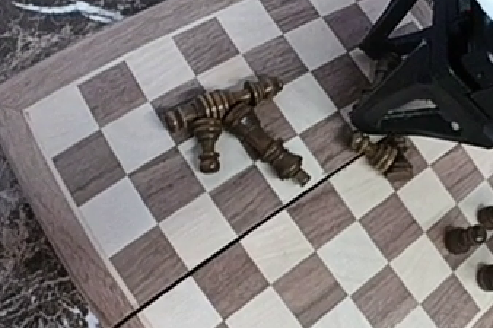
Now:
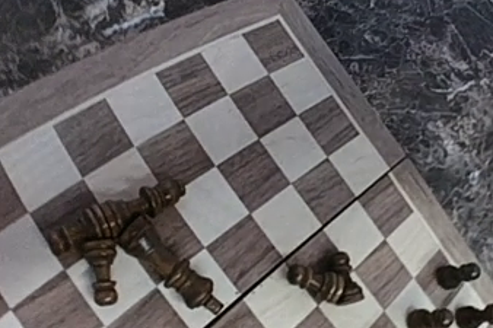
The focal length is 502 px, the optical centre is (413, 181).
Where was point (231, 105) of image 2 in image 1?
[323, 25]
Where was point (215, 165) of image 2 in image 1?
[309, 70]
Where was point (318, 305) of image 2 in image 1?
[396, 191]
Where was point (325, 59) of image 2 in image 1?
out of view
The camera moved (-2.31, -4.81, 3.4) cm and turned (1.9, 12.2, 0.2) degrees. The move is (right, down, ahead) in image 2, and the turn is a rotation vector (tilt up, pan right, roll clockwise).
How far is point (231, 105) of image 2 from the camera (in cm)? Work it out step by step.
Match in image 1: (323, 25)
Lens distortion: too large to triangulate
Depth by eye ≈ 25.6 cm
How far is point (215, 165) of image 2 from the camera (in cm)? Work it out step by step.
Match in image 1: (309, 70)
Lens distortion: too large to triangulate
Depth by eye ≈ 23.8 cm
